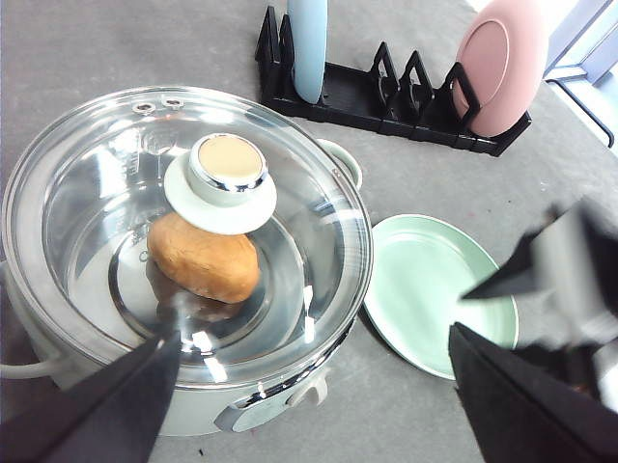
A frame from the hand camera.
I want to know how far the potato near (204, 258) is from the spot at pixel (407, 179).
14.6 inches
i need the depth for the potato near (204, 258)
13.1 inches
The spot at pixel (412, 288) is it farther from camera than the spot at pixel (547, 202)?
No
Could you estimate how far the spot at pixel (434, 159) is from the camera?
26.5 inches
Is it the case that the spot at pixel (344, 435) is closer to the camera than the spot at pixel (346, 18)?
Yes
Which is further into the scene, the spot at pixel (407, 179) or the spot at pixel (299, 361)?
The spot at pixel (407, 179)
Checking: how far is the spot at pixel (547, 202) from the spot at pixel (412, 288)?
13.5 inches
